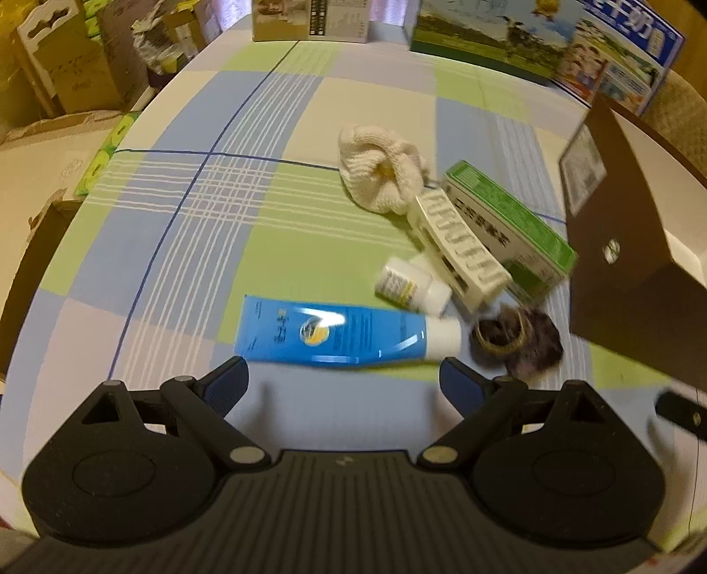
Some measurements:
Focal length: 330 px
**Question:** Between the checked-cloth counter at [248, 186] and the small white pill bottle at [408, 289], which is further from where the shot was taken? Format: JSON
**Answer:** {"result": "checked-cloth counter"}

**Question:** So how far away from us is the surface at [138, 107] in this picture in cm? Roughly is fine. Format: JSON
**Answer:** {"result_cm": 82}

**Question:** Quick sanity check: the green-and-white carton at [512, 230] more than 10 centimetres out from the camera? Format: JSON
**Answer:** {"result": true}

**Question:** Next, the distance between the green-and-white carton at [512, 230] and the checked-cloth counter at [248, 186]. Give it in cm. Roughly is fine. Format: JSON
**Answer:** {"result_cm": 21}

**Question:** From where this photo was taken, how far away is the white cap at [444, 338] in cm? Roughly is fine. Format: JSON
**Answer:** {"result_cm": 19}

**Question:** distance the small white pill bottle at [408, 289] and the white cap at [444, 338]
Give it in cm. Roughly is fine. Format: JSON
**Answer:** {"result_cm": 4}

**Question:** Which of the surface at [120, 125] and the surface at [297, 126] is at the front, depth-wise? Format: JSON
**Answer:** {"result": "surface at [297, 126]"}

